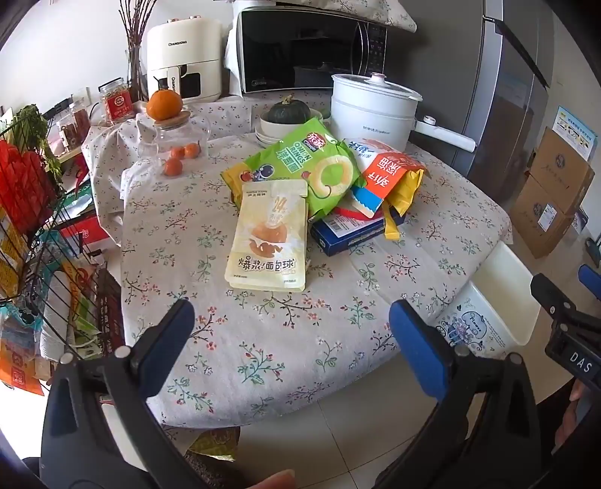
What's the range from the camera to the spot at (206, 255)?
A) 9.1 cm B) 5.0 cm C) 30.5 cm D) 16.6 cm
C)
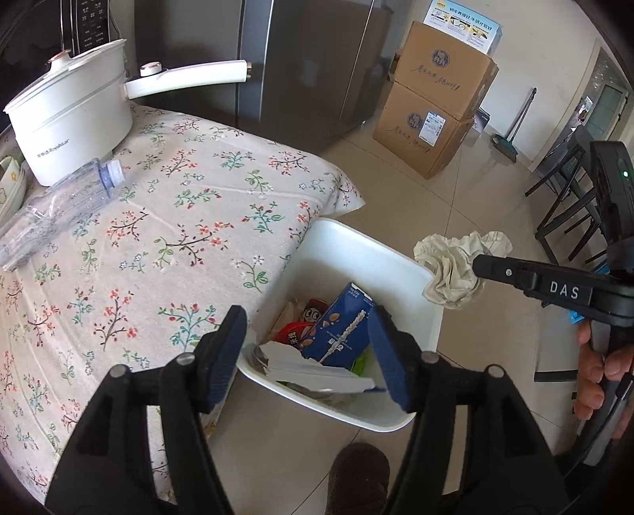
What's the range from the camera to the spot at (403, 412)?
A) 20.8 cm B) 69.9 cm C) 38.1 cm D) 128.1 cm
A)
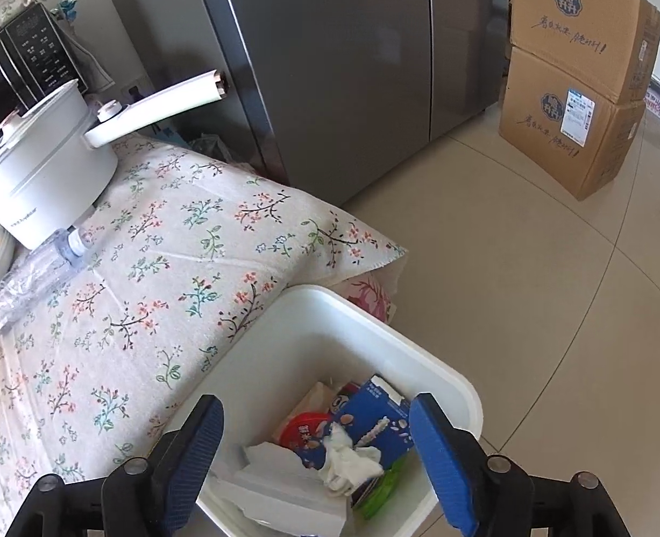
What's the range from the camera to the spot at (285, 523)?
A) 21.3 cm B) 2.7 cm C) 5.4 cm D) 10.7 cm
A)
